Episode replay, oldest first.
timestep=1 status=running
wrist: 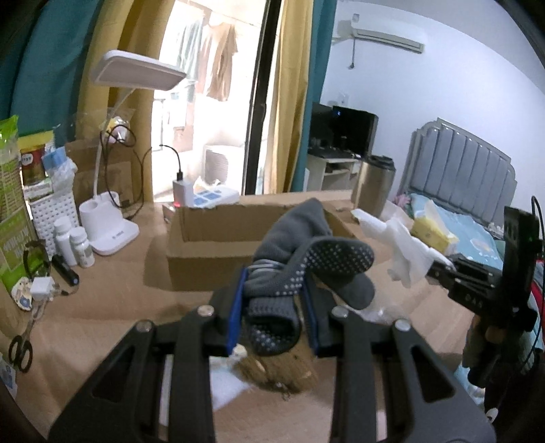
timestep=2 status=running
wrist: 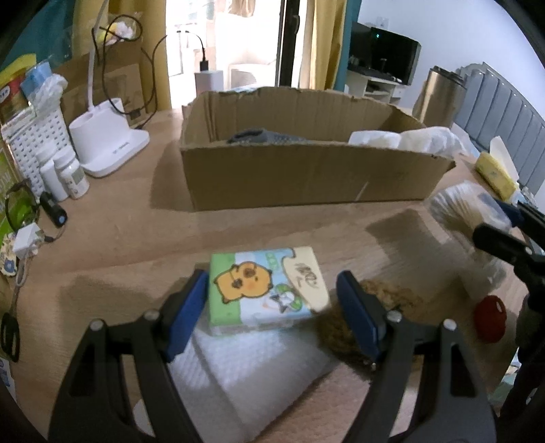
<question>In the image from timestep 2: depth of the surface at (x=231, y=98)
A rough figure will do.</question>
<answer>Roughly 20cm</answer>
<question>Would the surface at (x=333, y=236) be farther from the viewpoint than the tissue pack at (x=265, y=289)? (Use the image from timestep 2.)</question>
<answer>Yep</answer>
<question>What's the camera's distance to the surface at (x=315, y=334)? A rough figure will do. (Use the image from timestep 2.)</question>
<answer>Roughly 11cm</answer>
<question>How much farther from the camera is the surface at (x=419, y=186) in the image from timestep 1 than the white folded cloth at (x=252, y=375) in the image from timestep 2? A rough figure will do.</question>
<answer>166cm</answer>
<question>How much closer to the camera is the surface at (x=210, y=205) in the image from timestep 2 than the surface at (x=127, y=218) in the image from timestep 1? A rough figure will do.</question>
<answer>20cm</answer>
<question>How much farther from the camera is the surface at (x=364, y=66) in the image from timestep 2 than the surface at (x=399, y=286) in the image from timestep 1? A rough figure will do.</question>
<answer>95cm</answer>
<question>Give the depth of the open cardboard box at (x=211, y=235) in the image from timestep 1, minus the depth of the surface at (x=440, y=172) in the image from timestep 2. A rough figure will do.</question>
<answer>19cm</answer>
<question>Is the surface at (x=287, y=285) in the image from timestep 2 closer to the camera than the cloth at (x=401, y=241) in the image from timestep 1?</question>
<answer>Yep</answer>
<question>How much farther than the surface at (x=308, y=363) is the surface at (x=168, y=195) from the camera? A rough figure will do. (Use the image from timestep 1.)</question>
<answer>Roughly 215cm</answer>
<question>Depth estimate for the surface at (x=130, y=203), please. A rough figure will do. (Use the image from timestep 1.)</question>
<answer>Roughly 41cm</answer>
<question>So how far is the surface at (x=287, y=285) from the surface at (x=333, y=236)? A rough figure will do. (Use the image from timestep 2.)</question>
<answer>Roughly 7cm</answer>
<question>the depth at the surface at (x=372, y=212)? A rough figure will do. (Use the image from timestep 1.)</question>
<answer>Roughly 46cm</answer>
